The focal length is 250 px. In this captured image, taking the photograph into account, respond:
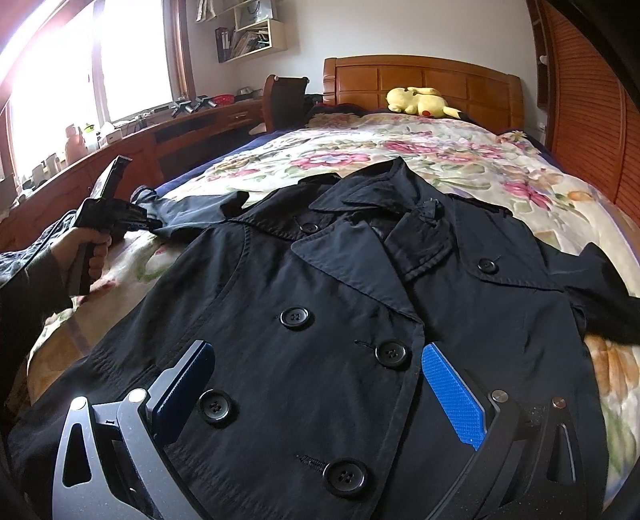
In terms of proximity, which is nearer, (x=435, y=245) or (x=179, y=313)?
(x=179, y=313)

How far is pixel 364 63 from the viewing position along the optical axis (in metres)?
1.218

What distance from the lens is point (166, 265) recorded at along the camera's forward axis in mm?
291

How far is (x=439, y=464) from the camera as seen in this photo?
0.308 feet

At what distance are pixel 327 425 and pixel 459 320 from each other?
14.1 cm

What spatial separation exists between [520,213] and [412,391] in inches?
16.41

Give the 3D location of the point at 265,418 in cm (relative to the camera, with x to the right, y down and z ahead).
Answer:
(-3.4, 9.2, 13.7)

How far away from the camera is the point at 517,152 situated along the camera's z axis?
28.16 inches

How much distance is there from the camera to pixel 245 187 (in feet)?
1.694

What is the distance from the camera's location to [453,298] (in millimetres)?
211

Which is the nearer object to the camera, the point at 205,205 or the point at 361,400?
the point at 361,400

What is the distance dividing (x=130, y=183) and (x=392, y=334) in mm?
1240

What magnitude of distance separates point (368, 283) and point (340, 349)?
7.2 cm

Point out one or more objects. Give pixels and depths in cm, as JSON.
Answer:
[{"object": "floral bedspread", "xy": [440, 152], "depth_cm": 69.5}, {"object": "black double-breasted coat", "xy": [320, 320], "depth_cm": 19.7}]

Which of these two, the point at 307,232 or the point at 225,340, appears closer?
the point at 225,340

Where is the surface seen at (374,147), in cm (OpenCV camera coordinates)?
(18.1, -41.7, 73.3)

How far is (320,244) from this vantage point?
0.274 m

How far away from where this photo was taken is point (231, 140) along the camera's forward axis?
140.7cm
